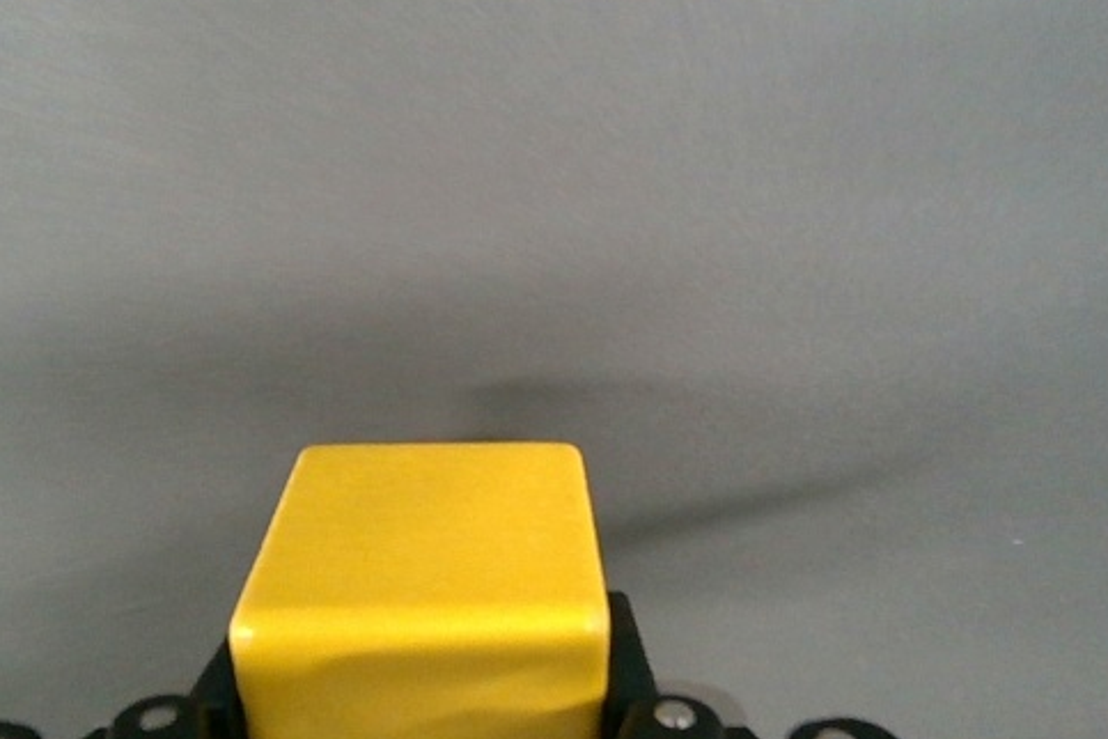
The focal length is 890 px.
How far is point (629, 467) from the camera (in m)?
0.204
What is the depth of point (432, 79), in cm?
18.0
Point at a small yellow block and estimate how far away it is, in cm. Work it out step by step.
Location: (418, 632)
Edge pixels: (235, 662), (606, 662)
Span in the image = 606 - 235 = 371 px
Real span ≈ 4.9 cm
Depth = focal length × real span / span in the image = 890 × 4.9 / 371 = 11.8 cm
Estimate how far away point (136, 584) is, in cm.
21.2
